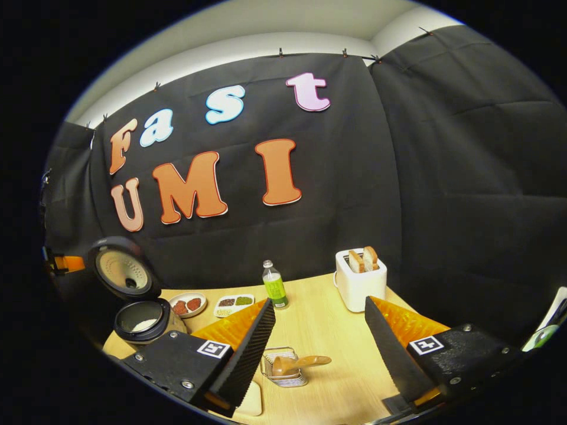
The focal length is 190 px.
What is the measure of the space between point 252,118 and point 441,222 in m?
0.965

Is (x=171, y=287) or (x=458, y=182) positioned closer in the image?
(x=458, y=182)

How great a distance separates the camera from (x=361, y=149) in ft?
2.534

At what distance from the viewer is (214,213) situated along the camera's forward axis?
2.670 ft

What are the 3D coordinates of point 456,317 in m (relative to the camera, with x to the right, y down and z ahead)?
(0.730, 0.538, 0.425)

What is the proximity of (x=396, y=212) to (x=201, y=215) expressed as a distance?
0.937 m

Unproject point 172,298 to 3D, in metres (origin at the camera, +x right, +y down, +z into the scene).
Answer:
(-0.555, 0.445, 0.695)

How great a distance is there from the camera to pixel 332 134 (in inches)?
30.22

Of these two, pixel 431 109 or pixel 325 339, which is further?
pixel 431 109

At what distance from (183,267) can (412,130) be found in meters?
1.347

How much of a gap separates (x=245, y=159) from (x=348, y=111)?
550mm

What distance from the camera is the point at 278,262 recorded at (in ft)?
2.811

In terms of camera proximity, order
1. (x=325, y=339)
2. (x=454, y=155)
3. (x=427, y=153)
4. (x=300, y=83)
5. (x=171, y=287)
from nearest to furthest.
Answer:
(x=325, y=339), (x=454, y=155), (x=427, y=153), (x=300, y=83), (x=171, y=287)

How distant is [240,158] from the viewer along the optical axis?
77.9 centimetres

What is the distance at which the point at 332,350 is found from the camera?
13.34 inches

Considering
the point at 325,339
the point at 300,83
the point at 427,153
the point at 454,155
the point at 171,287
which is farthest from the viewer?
the point at 171,287

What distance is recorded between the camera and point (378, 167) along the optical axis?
0.784 meters

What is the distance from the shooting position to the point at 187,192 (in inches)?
31.16

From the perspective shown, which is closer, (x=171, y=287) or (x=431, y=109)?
(x=431, y=109)

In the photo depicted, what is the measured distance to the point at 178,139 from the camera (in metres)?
0.749

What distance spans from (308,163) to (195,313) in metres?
0.857

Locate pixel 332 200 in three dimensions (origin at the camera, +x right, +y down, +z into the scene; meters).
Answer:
(0.214, -0.062, 0.812)

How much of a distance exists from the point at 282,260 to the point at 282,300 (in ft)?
0.911
